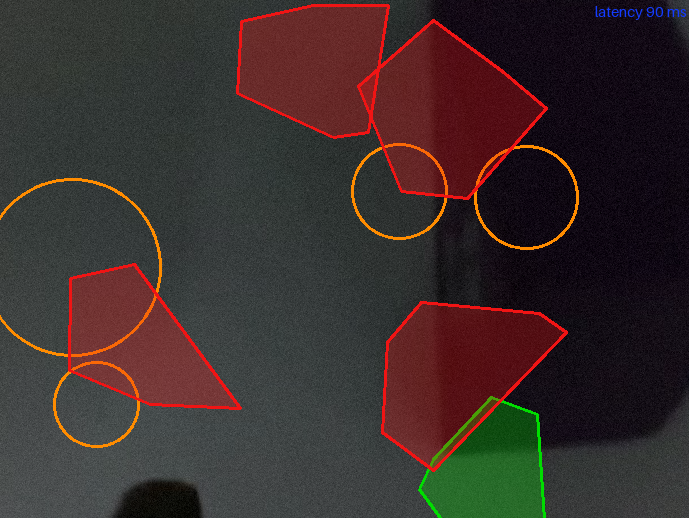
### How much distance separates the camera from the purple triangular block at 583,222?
5.6 inches

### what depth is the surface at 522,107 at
6.0 inches

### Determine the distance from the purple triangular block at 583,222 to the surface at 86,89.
2.3 inches

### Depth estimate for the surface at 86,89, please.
6.2 inches

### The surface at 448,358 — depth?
6.5 inches

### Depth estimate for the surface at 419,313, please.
6.7 inches

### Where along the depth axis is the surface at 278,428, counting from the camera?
6.7 inches

